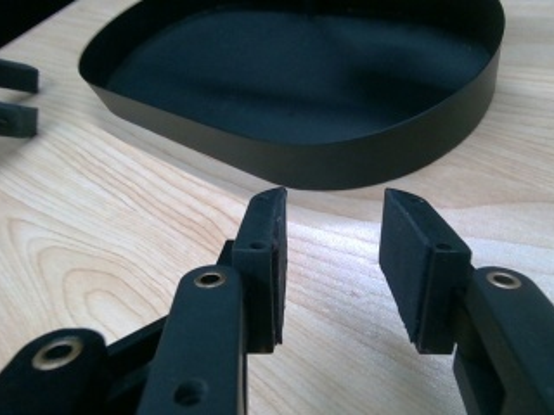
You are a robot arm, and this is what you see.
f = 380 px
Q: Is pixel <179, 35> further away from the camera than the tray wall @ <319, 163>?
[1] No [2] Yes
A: 2
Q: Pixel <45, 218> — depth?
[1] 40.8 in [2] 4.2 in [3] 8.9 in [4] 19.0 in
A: 3
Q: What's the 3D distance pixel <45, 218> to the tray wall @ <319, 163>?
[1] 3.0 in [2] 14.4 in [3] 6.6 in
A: 3
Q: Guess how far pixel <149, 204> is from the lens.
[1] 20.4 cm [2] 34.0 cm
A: 1
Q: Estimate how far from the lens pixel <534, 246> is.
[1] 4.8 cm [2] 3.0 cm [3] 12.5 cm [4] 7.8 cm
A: 3
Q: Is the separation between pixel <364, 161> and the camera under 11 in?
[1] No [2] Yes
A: 2
